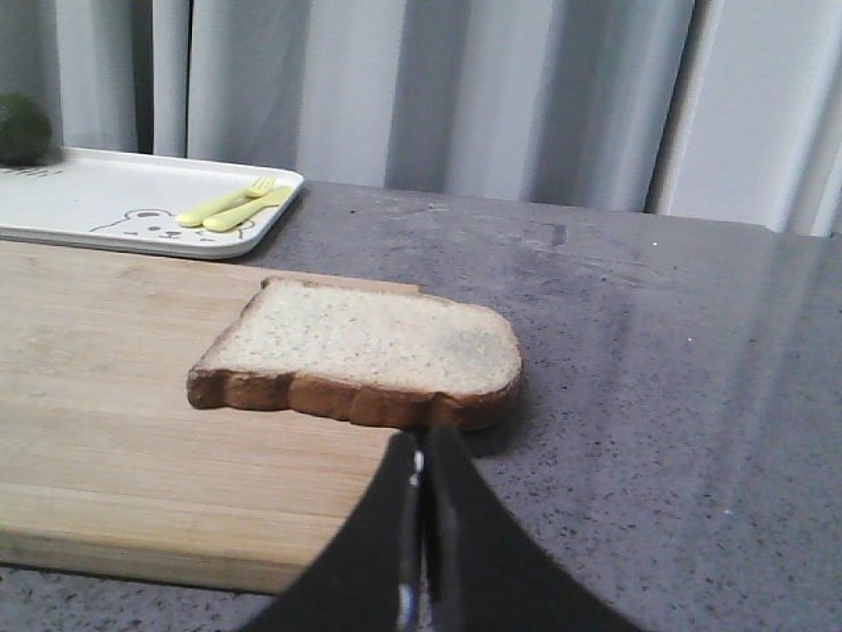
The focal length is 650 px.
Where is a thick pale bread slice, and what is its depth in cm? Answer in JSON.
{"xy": [363, 356], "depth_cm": 28.9}
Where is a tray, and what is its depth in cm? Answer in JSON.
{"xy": [109, 200], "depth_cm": 56.6}
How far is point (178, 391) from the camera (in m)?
0.28
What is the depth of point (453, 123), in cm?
73.7
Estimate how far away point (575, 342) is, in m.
0.40
